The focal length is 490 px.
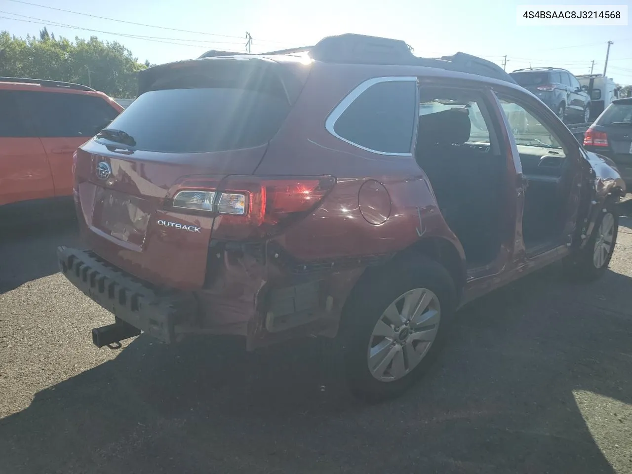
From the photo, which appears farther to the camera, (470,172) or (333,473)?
(470,172)

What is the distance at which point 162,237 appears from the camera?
2264 millimetres

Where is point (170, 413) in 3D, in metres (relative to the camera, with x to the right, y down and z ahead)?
(-0.79, 0.95, 2.64)

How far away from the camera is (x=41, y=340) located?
11.1 ft

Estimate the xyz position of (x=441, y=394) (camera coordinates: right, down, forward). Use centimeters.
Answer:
(74, 92, 287)

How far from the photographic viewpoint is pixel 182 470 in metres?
2.23

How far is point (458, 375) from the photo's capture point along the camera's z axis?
3.07 metres

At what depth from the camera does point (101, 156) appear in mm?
2646

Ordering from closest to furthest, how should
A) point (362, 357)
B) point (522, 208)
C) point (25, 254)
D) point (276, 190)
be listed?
point (276, 190) < point (362, 357) < point (522, 208) < point (25, 254)

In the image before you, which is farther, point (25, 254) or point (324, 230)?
point (25, 254)

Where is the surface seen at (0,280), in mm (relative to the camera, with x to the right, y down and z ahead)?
(-2921, 400, 4535)

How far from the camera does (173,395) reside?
2.80 m

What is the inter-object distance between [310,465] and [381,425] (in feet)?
1.59

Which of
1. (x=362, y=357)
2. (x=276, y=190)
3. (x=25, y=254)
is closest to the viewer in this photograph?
(x=276, y=190)

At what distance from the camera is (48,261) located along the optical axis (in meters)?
5.04

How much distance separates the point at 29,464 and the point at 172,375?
2.95 feet

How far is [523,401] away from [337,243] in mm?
1528

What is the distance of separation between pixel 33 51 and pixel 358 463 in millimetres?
92856

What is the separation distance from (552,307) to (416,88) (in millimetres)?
2438

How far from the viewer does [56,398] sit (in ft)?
9.02

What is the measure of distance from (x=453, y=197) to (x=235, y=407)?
2.44 m

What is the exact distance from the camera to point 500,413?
8.87 ft
